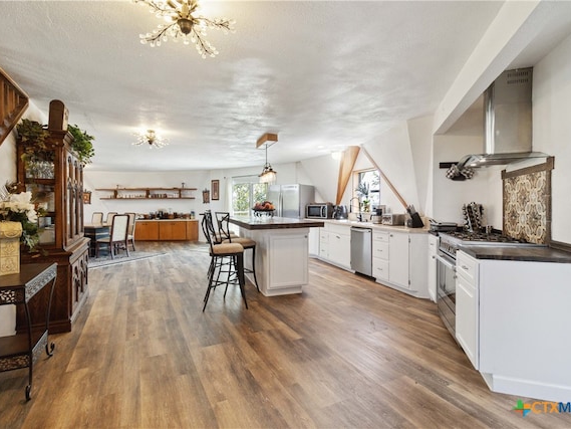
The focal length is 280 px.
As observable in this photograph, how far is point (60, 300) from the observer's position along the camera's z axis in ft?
9.09

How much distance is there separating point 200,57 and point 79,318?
118 inches

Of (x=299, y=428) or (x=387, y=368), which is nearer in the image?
(x=299, y=428)

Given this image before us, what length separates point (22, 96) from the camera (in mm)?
2778

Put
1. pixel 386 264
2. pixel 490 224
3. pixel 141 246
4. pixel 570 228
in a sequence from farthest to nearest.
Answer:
pixel 141 246 > pixel 386 264 > pixel 490 224 > pixel 570 228

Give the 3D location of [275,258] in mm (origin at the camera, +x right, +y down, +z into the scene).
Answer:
(-141, 597, 3820)

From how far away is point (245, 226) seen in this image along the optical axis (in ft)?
12.2

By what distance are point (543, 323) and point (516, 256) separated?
0.44 meters

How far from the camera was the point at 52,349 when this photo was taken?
236 centimetres

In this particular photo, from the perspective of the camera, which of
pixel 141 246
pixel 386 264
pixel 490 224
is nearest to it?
pixel 490 224

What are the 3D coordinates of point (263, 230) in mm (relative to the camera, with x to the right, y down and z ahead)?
(-308, 220, 3864)

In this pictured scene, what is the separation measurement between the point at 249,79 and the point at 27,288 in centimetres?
232

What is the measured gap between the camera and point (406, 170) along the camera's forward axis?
4.31 metres

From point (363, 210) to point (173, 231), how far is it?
6398mm

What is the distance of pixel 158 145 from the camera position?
471cm

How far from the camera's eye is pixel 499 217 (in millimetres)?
3274

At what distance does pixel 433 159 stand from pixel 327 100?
1.70 m

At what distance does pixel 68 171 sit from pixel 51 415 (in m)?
2.40

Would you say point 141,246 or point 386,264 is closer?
point 386,264

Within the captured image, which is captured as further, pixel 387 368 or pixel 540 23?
pixel 387 368

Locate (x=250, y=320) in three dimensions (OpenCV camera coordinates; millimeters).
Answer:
(-382, 1144, 3032)

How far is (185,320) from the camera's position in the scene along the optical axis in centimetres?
303

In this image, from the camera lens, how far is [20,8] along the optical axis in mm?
1622
